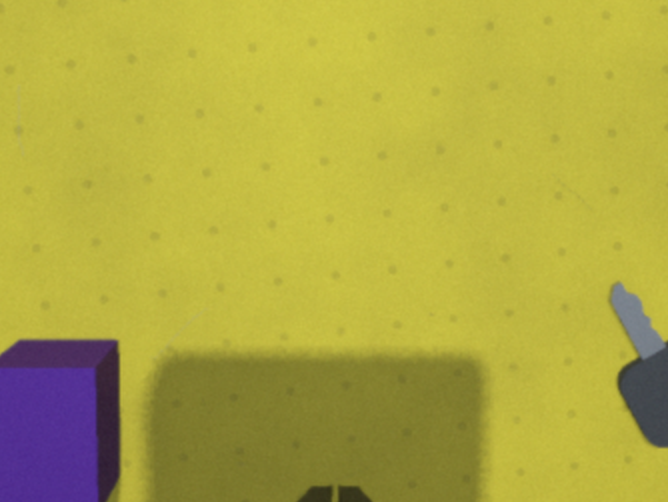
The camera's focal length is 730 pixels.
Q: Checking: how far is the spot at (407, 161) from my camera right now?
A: approx. 17.5 centimetres
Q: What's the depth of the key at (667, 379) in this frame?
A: approx. 18.4 centimetres
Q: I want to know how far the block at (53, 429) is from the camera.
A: approx. 16.6 centimetres
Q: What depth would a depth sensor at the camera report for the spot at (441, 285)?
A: approx. 18.1 centimetres
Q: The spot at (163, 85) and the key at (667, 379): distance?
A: approx. 14.3 centimetres
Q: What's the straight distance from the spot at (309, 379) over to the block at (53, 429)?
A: approx. 5.9 centimetres
